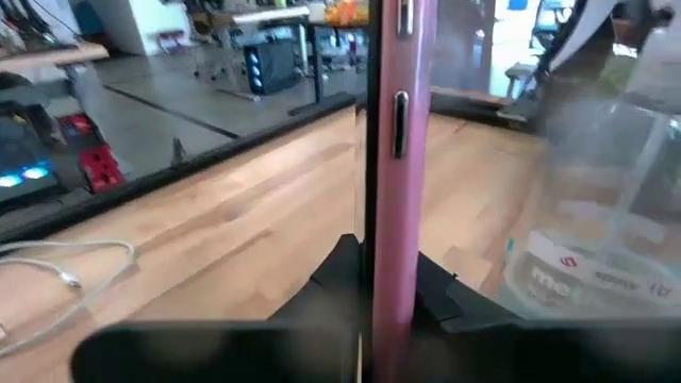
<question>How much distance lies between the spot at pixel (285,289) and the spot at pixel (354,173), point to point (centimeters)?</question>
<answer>~22.5 cm</answer>
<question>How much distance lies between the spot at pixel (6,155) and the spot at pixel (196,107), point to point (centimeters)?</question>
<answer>~173.8 cm</answer>
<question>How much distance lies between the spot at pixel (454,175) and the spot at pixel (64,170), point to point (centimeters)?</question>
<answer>~206.6 cm</answer>
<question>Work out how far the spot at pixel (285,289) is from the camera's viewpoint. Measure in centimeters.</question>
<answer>~31.2 cm</answer>
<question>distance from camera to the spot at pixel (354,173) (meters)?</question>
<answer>~0.492 m</answer>
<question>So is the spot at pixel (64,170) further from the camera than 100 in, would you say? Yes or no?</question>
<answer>No</answer>
